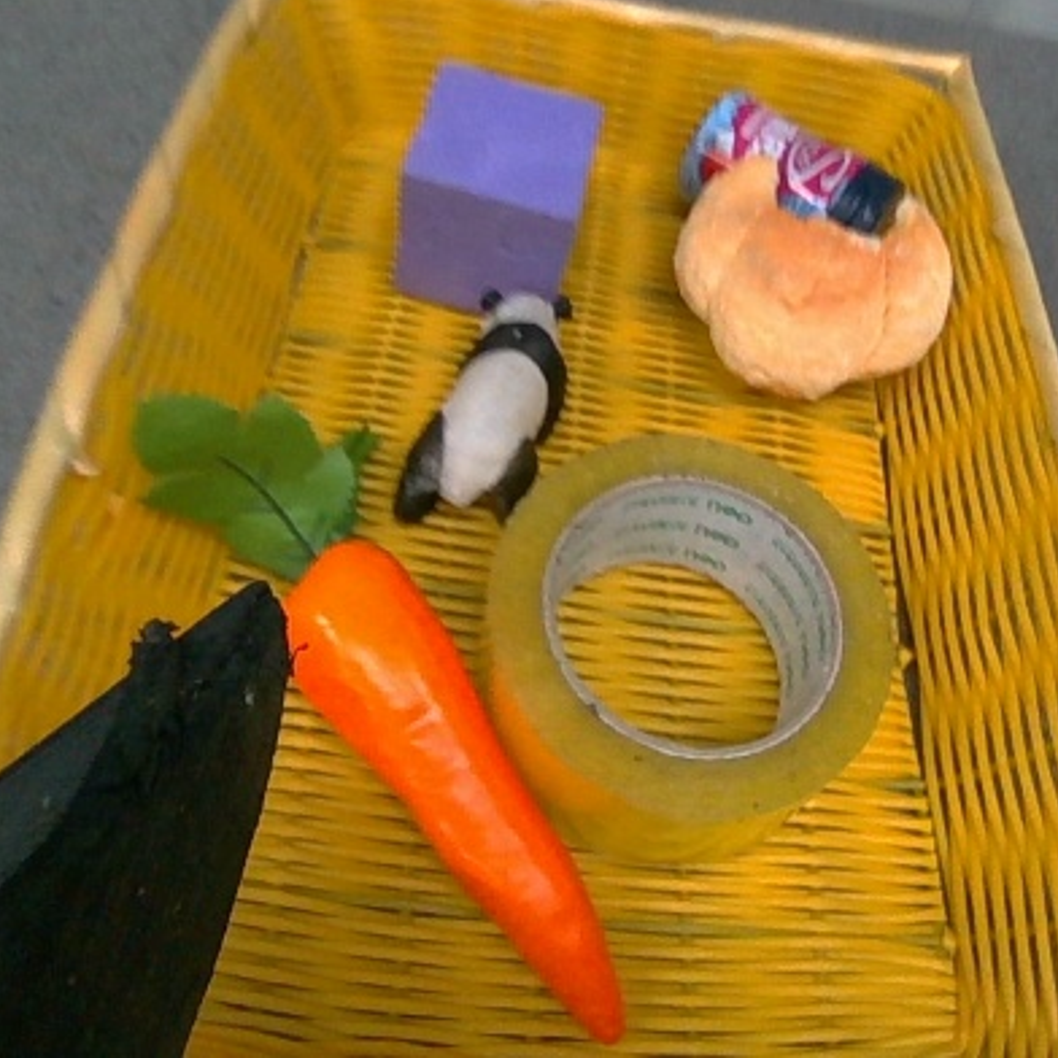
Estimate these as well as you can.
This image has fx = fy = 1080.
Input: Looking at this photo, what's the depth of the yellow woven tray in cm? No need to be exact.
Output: Somewhere near 30 cm.
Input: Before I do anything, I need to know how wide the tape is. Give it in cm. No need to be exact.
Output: Maybe 11 cm.
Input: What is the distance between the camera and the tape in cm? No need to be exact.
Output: I'd say 32 cm.
